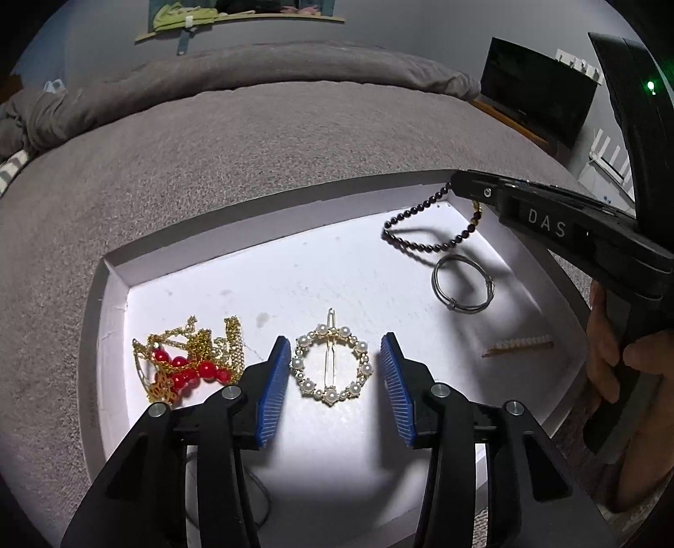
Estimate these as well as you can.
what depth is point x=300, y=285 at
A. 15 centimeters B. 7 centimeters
A
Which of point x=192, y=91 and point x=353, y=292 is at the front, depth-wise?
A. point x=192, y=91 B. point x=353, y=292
B
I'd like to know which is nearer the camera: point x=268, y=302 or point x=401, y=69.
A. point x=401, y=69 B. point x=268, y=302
B
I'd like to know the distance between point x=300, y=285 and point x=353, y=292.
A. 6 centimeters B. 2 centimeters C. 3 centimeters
C
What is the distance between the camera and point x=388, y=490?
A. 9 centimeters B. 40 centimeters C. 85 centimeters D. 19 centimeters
A
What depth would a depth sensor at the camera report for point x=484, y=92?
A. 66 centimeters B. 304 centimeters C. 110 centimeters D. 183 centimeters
C
